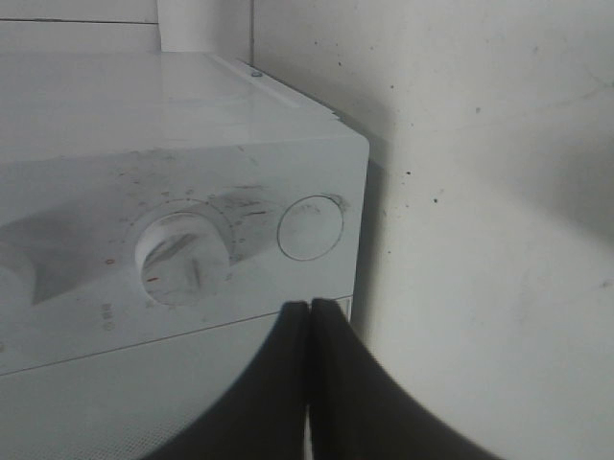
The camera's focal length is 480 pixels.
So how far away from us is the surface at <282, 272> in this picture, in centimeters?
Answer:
~23.8cm
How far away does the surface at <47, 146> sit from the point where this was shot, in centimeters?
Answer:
~18.6cm
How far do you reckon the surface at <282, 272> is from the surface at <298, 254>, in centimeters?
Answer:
~1.2cm
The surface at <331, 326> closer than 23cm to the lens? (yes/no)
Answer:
yes
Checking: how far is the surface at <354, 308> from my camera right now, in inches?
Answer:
~11.9in
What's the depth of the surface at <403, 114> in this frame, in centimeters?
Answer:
~23.0cm
